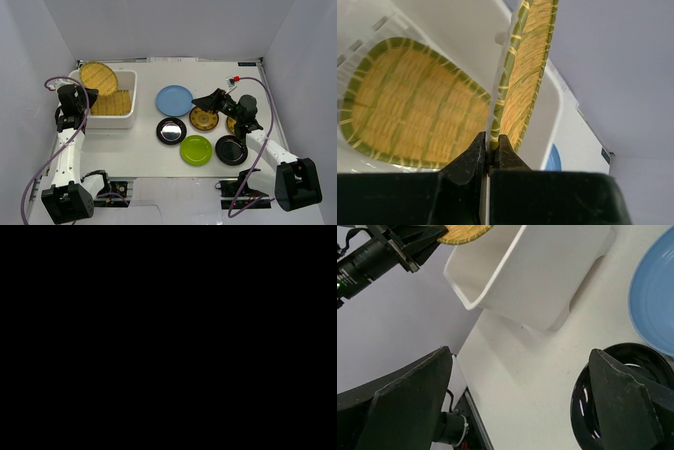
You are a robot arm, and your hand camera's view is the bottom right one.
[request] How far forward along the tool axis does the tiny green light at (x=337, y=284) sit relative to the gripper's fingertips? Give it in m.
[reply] 0.243 m
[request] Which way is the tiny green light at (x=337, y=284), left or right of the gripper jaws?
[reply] Left
